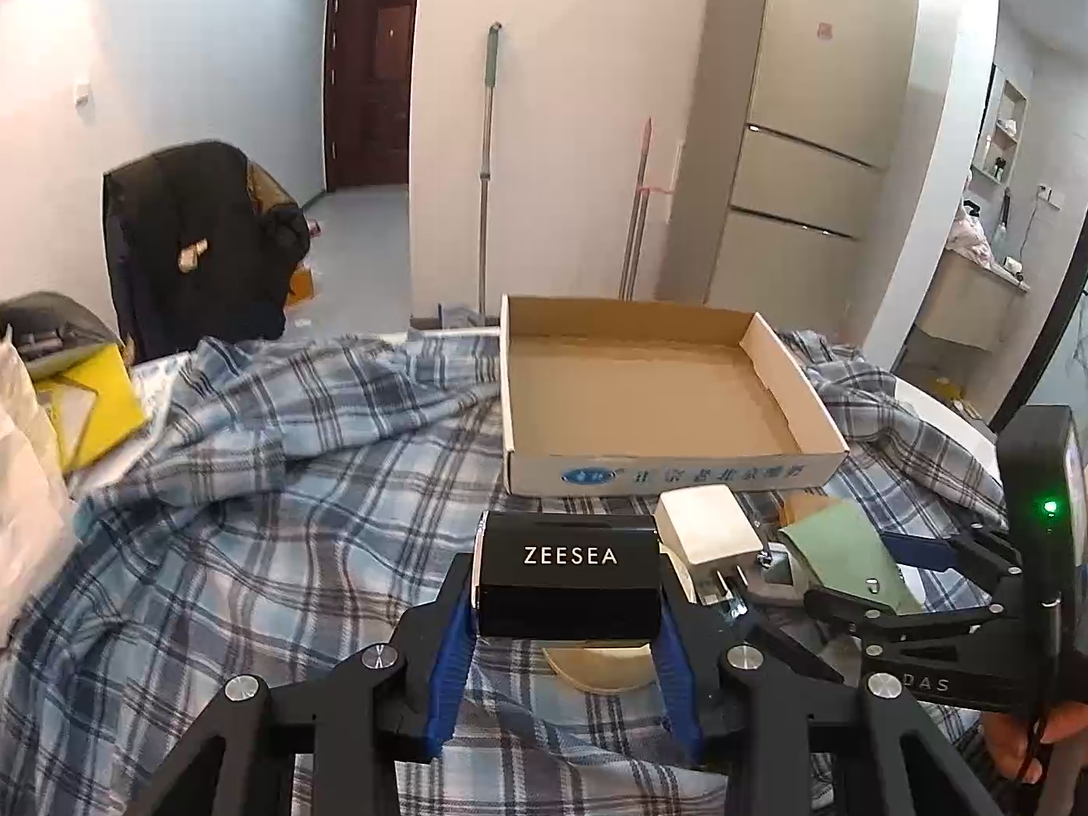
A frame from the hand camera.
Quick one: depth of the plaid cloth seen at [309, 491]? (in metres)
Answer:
0.271 metres
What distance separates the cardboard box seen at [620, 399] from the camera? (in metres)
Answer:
0.371 metres
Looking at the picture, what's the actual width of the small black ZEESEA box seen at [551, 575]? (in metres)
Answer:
0.040 metres
